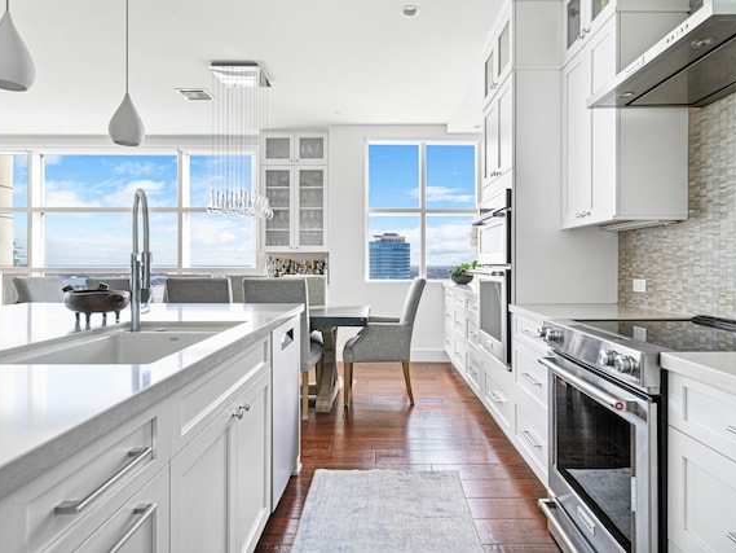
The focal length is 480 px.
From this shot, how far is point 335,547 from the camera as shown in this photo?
6.10 ft

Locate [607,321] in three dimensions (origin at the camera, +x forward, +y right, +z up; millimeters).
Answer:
(1951, 958, -181)

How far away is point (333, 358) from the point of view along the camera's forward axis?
3696 millimetres

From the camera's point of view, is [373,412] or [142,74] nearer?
[373,412]

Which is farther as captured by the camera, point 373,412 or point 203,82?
point 203,82

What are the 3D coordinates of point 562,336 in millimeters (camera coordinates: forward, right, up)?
(1840, 734, -225)

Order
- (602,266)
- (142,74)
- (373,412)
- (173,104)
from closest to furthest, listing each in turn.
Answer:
1. (602,266)
2. (373,412)
3. (142,74)
4. (173,104)

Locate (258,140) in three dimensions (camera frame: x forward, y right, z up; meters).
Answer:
(5.79, -1.33, 1.64)

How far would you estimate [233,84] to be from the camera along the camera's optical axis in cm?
429

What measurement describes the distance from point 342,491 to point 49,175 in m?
6.08

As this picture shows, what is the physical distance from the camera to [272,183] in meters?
5.80

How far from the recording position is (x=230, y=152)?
5935 millimetres

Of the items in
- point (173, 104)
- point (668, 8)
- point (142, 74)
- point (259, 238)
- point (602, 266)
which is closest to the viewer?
point (668, 8)

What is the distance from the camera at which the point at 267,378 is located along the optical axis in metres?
1.85

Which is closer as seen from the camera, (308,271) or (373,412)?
(373,412)

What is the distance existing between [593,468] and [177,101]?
4798 millimetres

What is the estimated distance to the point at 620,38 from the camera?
221 centimetres

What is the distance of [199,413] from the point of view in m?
1.12

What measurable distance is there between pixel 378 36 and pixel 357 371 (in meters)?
3.04

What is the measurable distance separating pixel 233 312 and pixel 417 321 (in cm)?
366

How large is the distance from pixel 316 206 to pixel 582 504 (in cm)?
465

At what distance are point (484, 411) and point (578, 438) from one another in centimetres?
185

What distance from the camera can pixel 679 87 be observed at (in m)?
1.94
